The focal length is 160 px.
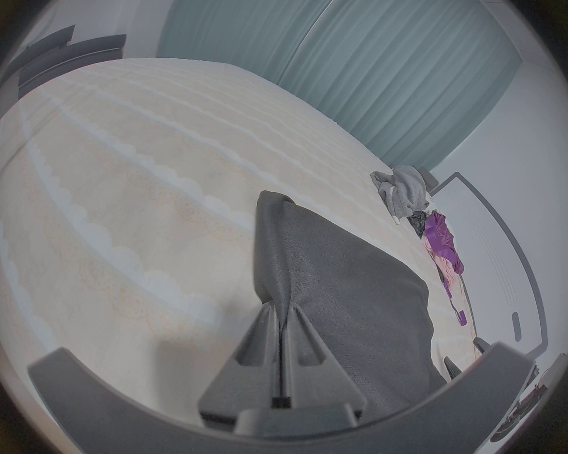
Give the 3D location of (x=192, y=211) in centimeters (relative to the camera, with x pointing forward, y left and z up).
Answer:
(11.2, 7.1, 1.2)

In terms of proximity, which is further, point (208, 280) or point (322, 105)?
point (322, 105)

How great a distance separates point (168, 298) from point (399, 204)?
449mm

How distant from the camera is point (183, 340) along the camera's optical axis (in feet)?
0.22

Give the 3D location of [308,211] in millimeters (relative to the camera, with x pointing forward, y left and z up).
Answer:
(168, -26, 17)

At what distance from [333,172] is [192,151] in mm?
254

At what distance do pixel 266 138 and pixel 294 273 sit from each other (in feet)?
0.74

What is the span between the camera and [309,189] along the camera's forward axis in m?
0.21

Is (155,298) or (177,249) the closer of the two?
(155,298)

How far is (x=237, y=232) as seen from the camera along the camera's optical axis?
0.12m

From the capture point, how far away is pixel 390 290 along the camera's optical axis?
0.546 ft

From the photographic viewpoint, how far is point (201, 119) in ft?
0.61

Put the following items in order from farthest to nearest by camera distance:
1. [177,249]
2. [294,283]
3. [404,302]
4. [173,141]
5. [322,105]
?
[322,105] → [404,302] → [173,141] → [294,283] → [177,249]

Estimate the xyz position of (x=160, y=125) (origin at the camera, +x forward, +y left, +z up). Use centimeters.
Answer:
(14.1, 15.3, 12.6)

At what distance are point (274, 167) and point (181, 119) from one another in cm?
15.1

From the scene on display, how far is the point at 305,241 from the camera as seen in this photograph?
0.15 metres

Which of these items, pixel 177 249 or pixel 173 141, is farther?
pixel 173 141

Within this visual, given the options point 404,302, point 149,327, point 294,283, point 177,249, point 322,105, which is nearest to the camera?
point 149,327

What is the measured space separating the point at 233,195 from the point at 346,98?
1491 millimetres

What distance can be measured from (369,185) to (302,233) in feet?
1.13

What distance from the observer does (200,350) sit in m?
0.07

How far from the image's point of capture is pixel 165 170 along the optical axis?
11.7cm

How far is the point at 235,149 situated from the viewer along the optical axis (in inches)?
7.18
